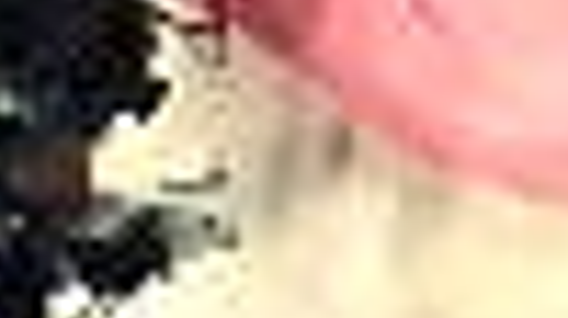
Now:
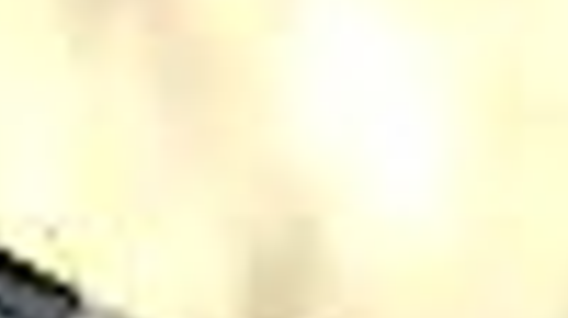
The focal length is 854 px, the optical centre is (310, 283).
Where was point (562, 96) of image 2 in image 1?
out of view
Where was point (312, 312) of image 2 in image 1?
out of view
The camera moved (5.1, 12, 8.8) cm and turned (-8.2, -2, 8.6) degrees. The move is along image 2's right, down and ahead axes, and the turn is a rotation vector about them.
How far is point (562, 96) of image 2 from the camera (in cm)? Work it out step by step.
Match in image 1: out of view, so can't triangulate
Depth ≈ 28.0 cm
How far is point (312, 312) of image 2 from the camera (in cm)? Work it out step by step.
Match in image 1: out of view, so can't triangulate
Depth ≈ 37.3 cm
